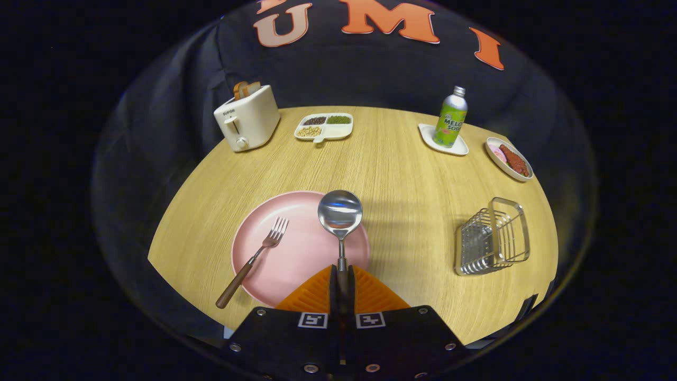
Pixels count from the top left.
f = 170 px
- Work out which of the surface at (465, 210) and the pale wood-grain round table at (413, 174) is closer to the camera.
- Pretty sure it's the surface at (465, 210).
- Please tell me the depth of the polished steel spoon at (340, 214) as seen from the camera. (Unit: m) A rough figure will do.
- The polished steel spoon at (340, 214) sits about 0.17 meters away.
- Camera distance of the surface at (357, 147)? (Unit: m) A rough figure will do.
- Estimated at 0.41 meters.
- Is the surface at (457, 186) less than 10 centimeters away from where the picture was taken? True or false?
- False.
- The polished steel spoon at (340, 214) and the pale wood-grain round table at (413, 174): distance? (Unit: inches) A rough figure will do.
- roughly 9 inches
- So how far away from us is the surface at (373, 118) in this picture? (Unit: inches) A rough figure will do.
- 20 inches or so.
